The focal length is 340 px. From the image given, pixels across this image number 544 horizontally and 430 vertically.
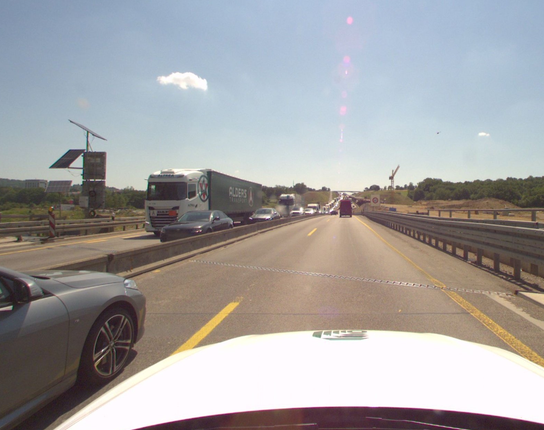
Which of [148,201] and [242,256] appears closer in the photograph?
[242,256]

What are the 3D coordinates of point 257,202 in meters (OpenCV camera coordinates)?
(-1.19, -1.21, 33.53)

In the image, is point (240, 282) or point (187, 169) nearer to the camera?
point (240, 282)

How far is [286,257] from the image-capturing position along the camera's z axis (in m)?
10.2

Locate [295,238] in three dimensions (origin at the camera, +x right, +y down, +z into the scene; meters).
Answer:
(1.19, 1.11, 16.11)

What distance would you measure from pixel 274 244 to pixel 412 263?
641 centimetres

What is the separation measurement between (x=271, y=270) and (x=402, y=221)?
1263 centimetres

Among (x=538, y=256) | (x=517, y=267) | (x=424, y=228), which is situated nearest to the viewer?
(x=538, y=256)

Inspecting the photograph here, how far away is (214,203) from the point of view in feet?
75.2

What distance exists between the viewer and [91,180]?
22.6m

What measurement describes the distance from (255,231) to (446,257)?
10.8m

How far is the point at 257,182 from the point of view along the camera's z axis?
33349mm

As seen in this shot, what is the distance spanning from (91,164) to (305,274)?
19.3 meters

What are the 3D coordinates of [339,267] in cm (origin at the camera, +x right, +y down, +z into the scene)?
(168, 128, 809)

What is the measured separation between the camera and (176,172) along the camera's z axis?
19.4 meters

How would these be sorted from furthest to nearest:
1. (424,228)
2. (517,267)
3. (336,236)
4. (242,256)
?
(336,236) → (424,228) → (242,256) → (517,267)

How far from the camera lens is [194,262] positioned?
31.9 feet

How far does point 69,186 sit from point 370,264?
21.8 meters

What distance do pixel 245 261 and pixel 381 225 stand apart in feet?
58.1

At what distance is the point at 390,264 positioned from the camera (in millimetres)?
8460

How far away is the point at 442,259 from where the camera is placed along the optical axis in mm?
8816

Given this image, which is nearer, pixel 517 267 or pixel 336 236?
pixel 517 267

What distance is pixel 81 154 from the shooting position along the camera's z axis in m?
22.4
